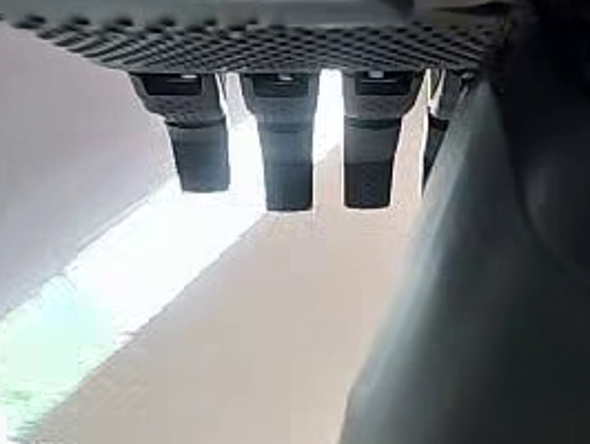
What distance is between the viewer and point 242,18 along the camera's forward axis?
0.224 feet

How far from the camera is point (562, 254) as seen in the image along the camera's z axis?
5.6 centimetres

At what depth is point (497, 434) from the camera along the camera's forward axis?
2.57 inches

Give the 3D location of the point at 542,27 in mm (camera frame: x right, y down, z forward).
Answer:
(21, -17, 56)

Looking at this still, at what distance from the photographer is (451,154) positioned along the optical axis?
6.6 cm

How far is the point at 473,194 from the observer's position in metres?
0.061

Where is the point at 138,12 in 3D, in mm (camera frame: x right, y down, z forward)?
(-16, -22, 70)

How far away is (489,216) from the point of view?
0.059 meters

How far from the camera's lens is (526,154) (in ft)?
0.183

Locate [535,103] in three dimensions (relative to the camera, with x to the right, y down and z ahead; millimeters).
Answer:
(20, -10, 55)

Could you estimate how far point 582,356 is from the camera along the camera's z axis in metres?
0.059

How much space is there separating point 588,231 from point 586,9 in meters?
0.018

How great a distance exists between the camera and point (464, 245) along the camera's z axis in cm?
6.3
